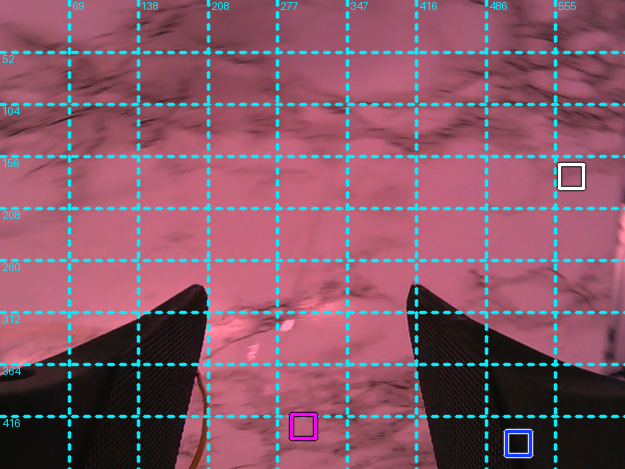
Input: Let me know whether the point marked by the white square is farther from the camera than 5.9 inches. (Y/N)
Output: Y
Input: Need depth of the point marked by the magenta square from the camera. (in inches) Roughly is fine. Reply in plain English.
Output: Close to 11 inches.
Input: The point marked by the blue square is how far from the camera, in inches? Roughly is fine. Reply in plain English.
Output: Estimated at 3 inches.
